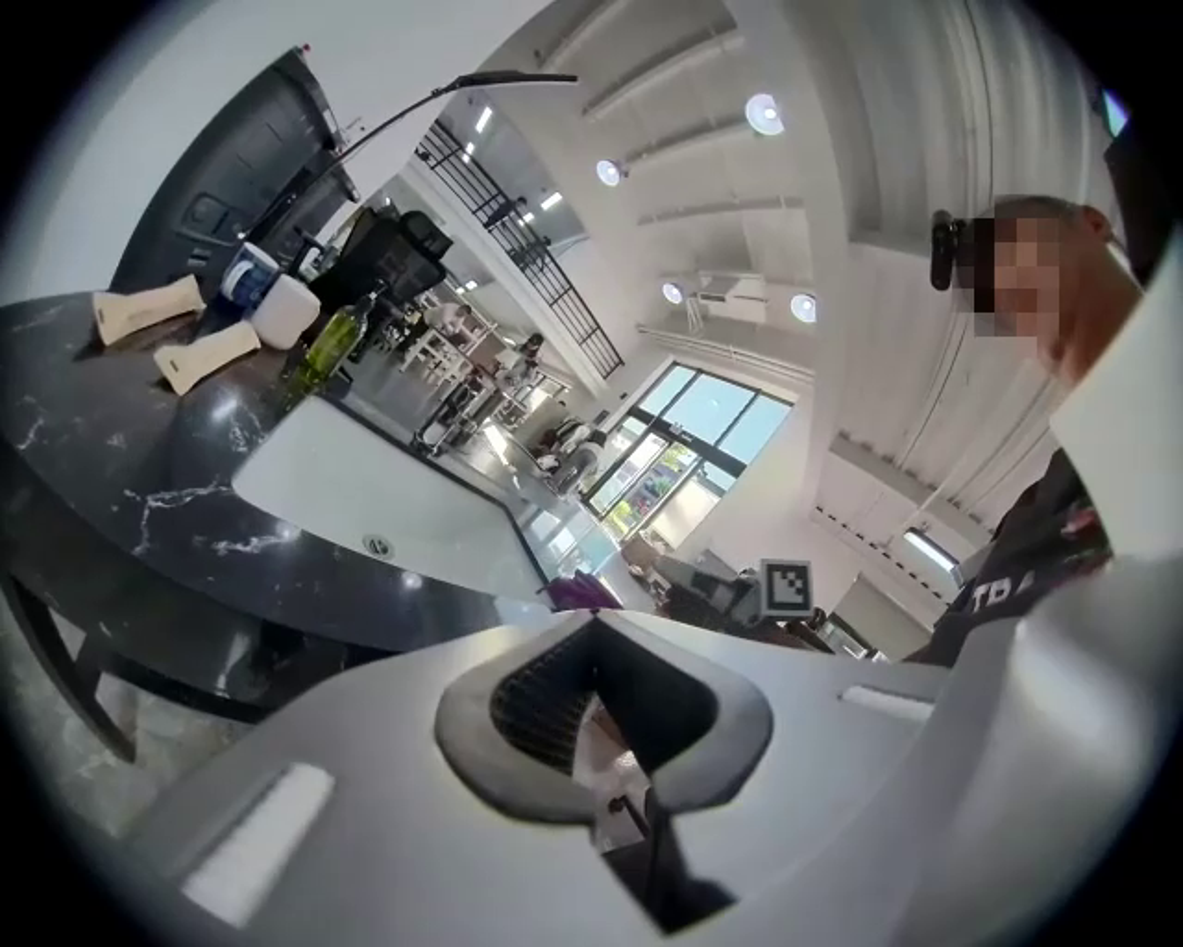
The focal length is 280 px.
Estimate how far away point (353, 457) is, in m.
0.36
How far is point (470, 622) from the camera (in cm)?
23.1
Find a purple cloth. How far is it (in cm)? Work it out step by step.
Location: (583, 592)
Opposite edges: (546, 590), (609, 590)
Size in pixels = 609 - 546 = 63 px
Physical size ≈ 10.8 cm
Distance from the camera = focal length × physical size / size in pixels = 280 × 10.8 / 63 = 48.0 cm
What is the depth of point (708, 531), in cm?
390.5
